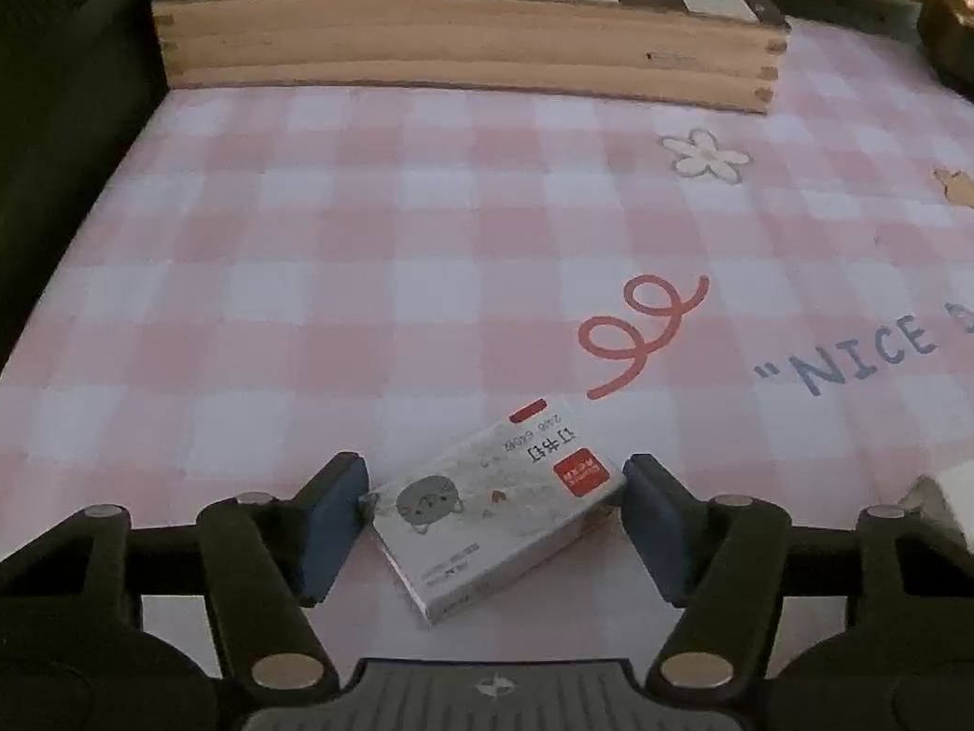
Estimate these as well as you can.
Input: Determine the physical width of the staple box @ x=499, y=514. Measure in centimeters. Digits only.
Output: 3.2
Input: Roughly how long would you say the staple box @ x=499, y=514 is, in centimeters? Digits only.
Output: 5.2
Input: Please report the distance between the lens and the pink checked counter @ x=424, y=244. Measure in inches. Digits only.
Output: 9.0
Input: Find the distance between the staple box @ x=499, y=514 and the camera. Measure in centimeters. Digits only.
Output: 14.6
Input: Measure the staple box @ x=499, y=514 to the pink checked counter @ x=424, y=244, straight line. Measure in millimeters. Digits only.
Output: 108
